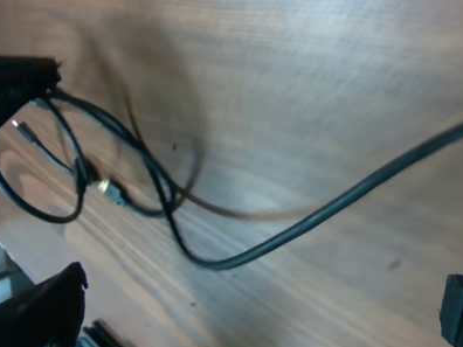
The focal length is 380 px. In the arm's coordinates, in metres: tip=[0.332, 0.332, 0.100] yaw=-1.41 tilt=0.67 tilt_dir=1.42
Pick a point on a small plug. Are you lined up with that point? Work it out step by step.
Small plug: pixel (110, 188)
Where the gripper would land if lowered vertically: (409, 183)
Offset right in the image ~ -0.267 m
Offset up in the image ~ -0.057 m
Image right, in the arm's axes = (cos(yaw), sin(yaw)) = (cos(-1.41), sin(-1.41)) = (0.160, -0.987)
Image up, in the arm's axes = (-sin(yaw), cos(yaw)) = (0.987, 0.160)
Move = offset right * image right + offset up * image up = -0.267 * (0.160, -0.987) + (-0.057) * (0.987, 0.160) = (-0.099, 0.254) m
Target = tip + move = (0.332, 0.332) + (-0.099, 0.254) = (0.233, 0.586) m
Distance to move = sqrt((-0.099)**2 + 0.254**2) = 0.273 m
Lined up (within 0.02 m)? 0.273 >= 0.02, so no
